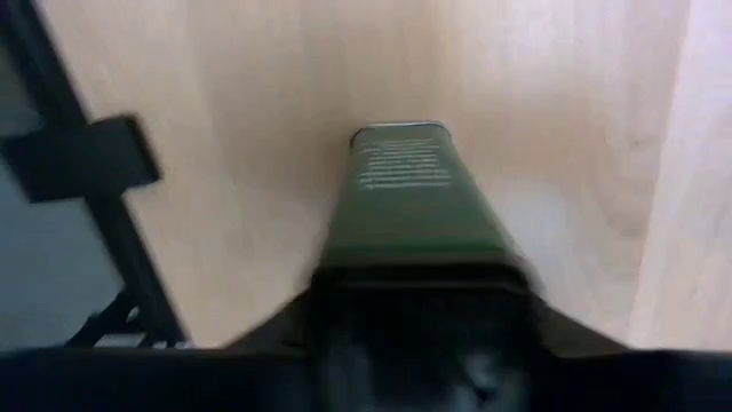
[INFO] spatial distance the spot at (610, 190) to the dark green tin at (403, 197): 0.08m
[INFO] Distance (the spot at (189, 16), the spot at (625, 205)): 0.15m
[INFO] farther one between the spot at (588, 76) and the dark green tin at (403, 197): the spot at (588, 76)
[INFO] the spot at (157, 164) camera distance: 0.13m
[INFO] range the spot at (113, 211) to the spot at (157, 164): 0.03m
